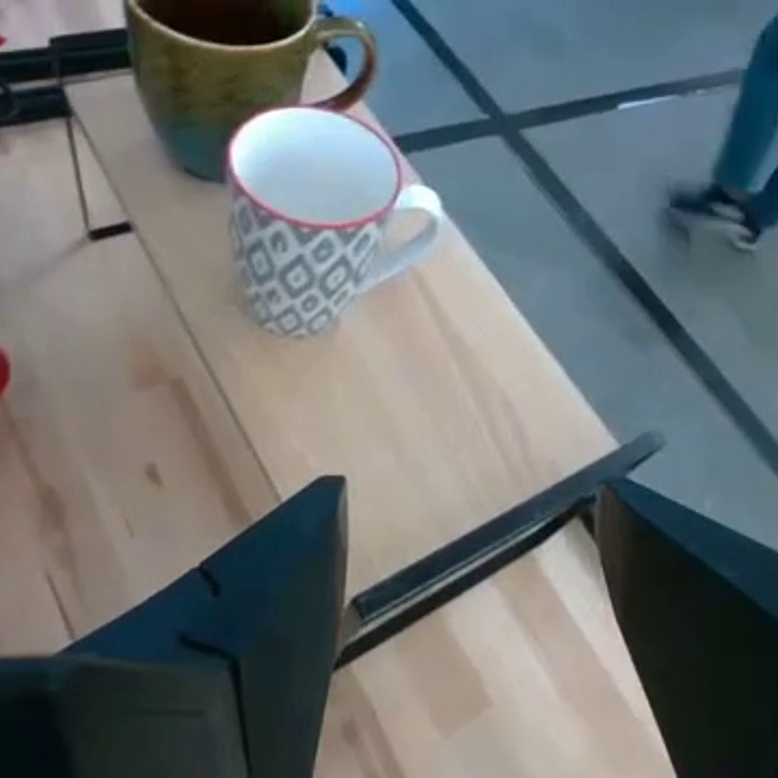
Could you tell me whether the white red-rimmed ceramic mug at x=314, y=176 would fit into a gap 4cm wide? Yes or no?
no
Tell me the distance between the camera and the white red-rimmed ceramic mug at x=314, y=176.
33.8cm
